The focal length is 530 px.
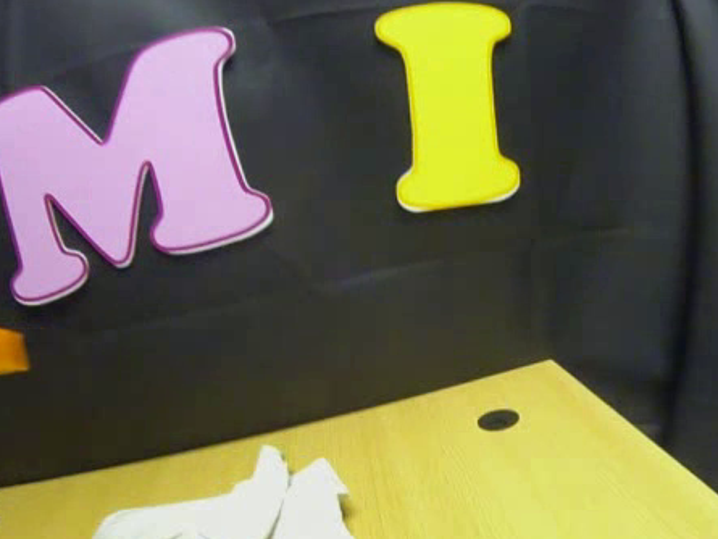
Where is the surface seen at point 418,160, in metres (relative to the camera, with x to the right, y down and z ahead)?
(0.070, -0.154, 0.624)

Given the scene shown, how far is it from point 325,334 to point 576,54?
0.56 meters

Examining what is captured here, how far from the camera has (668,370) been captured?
24.49 inches

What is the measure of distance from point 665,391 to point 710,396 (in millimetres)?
72

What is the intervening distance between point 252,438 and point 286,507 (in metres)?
0.27

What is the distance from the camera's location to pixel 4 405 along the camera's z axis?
654mm

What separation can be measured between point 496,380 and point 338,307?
260 mm

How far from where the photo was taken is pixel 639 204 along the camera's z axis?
2.013 feet

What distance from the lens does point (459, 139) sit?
622 millimetres

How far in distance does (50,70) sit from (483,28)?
1.826 ft

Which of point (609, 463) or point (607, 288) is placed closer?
point (609, 463)

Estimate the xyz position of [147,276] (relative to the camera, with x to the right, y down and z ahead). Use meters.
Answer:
(-0.271, 0.001, 0.625)

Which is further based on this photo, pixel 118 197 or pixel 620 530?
pixel 118 197

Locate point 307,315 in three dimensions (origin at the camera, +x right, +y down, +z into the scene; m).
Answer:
(-0.067, 0.066, 0.664)

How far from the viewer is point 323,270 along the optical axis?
25.57 inches

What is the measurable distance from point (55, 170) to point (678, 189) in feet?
2.61

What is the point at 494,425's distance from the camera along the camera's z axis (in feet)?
1.91

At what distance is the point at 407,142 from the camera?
0.62m

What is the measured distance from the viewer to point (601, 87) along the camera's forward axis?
619mm

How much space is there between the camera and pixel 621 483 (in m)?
0.40

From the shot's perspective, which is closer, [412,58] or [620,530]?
[620,530]
